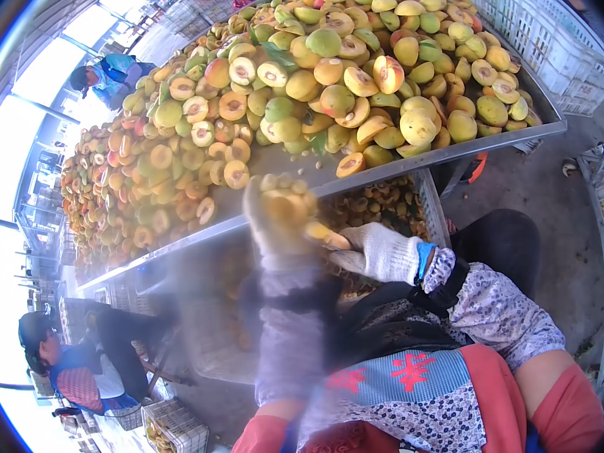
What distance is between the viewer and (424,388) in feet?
0.527

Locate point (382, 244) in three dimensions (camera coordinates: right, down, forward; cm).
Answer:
(10.1, 2.3, 27.7)

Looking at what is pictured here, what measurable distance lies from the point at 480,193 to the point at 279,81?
2.141 ft

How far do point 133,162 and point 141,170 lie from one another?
0.349 feet

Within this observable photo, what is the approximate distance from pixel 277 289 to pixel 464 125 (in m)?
0.372

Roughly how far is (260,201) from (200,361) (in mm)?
706

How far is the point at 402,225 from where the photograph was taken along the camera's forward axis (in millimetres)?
601

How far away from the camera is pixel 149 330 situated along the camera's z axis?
1.221 metres

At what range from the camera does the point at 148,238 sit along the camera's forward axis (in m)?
0.527

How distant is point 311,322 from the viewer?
11.44 inches

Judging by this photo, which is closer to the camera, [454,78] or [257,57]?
[454,78]

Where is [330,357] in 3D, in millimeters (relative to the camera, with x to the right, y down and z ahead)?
(37, 178, 279)

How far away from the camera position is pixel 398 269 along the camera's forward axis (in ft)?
0.862

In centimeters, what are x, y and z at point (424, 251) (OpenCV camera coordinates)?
(15.0, 3.0, 25.6)

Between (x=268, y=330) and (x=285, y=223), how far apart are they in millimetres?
146

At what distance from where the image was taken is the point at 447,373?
163 mm

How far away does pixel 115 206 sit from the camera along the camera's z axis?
1.879 ft

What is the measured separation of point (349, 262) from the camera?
291 millimetres

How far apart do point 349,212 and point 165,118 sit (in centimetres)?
52.6
